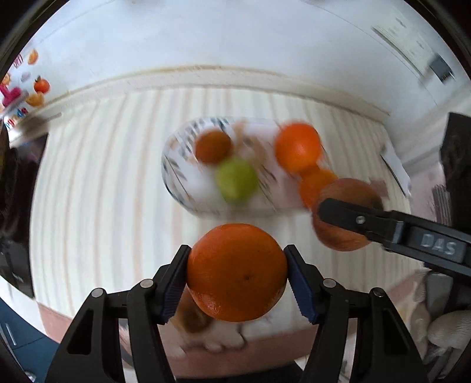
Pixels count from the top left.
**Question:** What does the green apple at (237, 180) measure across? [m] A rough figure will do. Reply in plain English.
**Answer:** Edge to edge, the green apple at (237, 180) spans 0.06 metres.

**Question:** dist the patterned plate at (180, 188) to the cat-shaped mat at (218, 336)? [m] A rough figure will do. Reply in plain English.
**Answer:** The Euclidean distance from the patterned plate at (180, 188) to the cat-shaped mat at (218, 336) measures 0.24 metres.

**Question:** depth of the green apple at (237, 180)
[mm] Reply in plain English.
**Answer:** The green apple at (237, 180) is at a depth of 236 millimetres.

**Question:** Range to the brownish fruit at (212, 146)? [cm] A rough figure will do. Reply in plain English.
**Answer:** The brownish fruit at (212, 146) is at a depth of 24 centimetres.

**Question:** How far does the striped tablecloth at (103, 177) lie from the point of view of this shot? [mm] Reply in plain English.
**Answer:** The estimated depth of the striped tablecloth at (103, 177) from the camera is 257 millimetres.

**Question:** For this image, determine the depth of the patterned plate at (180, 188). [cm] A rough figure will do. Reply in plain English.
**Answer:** The camera is separated from the patterned plate at (180, 188) by 25 centimetres.

